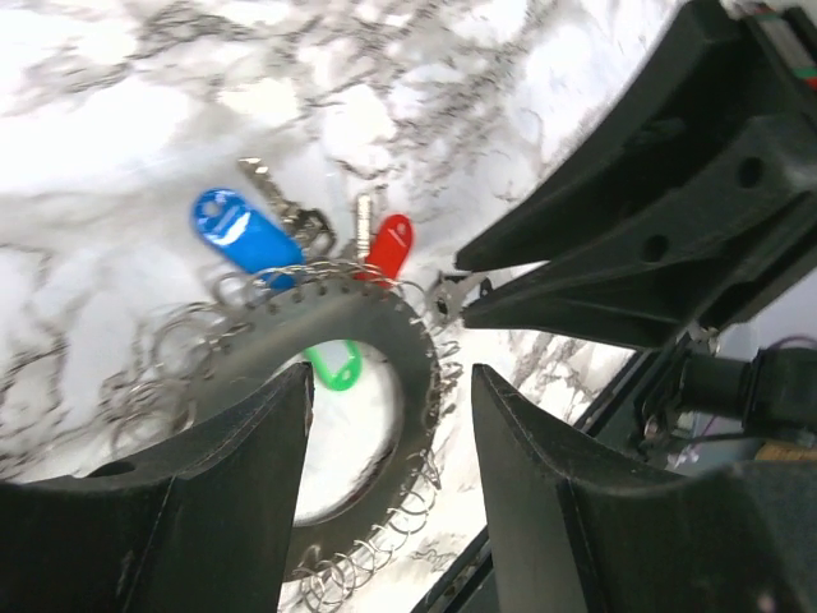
Starting at the red tag seen at (392, 243) in the picture, which direction, left or right, leads horizontally to the blue tag seen at (231, 226)?

left

From the camera's view, to sweep the blue tag seen at (231, 226) away from the gripper, do you sweep to the left?

yes

